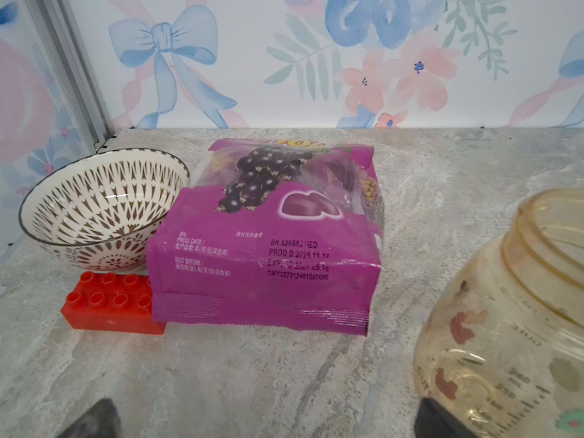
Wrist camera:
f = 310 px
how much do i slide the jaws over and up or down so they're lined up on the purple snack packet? Left: 0.002 m / up: 0.006 m
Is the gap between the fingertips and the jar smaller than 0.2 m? Yes
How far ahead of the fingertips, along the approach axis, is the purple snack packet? About 0.083 m
